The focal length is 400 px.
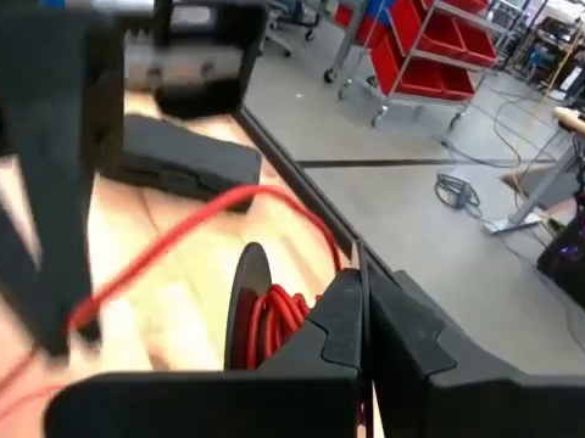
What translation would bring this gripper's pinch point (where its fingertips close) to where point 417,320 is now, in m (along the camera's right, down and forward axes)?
(0.004, 0.000, -0.034)

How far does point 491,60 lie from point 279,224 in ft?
11.446

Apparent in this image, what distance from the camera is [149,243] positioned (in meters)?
0.365

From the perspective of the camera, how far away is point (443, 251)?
1.960 metres

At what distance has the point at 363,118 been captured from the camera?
3.020 meters

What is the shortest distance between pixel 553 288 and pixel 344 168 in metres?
1.333

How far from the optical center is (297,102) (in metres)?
2.813

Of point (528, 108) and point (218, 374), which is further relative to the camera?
point (528, 108)

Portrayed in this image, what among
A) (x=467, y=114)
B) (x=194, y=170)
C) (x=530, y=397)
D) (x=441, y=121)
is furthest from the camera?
(x=467, y=114)

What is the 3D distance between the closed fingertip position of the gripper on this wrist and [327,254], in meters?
0.327

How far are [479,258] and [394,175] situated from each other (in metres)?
0.731

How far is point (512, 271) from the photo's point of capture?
2017mm

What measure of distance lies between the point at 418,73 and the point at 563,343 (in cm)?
215.6

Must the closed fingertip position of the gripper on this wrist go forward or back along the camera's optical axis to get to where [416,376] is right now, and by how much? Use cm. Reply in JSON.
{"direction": "back", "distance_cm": 4.7}

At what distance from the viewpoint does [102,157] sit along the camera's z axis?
0.143m

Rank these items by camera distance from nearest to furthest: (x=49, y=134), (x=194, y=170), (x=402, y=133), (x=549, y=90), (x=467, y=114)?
(x=49, y=134) → (x=194, y=170) → (x=402, y=133) → (x=467, y=114) → (x=549, y=90)

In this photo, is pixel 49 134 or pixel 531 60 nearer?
pixel 49 134

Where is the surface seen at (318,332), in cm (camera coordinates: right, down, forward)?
(0.5, 2.0, 6.9)

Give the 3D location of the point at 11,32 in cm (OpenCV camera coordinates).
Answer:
(-6.7, -4.5, 10.0)

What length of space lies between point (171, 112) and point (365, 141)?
8.585 ft

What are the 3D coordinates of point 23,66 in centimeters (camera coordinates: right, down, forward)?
(-6.4, -3.7, 10.1)

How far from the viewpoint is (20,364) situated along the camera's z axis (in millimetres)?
257

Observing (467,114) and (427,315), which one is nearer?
(427,315)

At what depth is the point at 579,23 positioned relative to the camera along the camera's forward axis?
4.339 meters

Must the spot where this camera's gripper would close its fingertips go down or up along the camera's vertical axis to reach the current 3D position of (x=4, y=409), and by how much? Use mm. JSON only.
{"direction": "down", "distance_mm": 89}

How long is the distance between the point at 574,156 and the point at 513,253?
631 mm

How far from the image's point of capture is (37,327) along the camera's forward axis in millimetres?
86
